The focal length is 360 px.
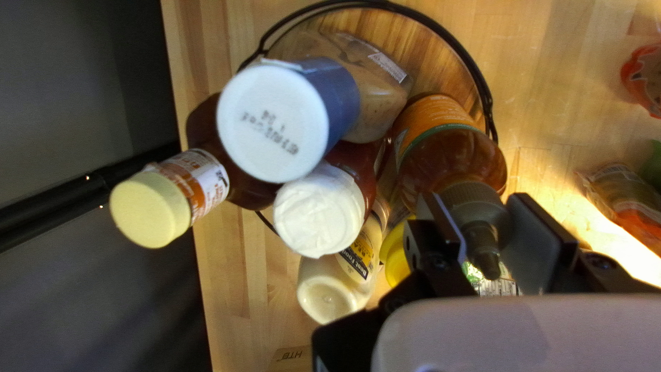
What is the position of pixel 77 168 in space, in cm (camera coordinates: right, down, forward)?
(-33.7, -3.2, 48.5)

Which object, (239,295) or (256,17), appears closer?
(256,17)

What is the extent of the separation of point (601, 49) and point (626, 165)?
10.2cm

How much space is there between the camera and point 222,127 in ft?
0.411

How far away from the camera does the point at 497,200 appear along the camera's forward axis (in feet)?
0.494

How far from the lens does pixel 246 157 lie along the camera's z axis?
0.128 m

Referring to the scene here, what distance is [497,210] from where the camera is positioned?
146mm

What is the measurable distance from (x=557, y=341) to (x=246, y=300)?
1.534 ft

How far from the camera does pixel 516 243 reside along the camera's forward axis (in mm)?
145

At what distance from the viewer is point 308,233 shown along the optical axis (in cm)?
20.7

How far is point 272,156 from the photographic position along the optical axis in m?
0.126

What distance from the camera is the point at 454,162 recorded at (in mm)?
173

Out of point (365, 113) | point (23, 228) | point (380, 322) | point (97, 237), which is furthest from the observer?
point (97, 237)

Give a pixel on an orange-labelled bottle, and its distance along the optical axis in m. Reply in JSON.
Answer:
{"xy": [451, 155], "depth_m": 0.176}

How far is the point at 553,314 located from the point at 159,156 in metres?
0.639

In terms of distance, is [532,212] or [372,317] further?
[532,212]

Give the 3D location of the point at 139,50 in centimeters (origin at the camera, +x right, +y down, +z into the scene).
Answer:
(-28.4, -21.4, 54.2)

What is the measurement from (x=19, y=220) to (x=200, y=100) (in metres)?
0.257
